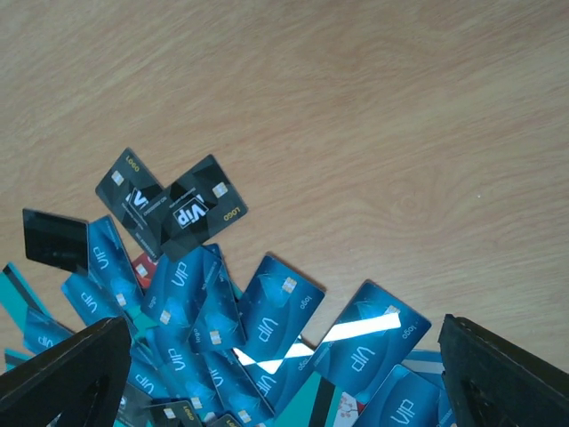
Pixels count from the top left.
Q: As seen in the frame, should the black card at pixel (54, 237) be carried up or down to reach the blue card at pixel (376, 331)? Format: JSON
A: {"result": "down"}
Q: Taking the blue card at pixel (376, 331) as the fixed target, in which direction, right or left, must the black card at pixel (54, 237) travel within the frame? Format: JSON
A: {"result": "right"}
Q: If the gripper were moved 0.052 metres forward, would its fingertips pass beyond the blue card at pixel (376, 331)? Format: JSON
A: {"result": false}
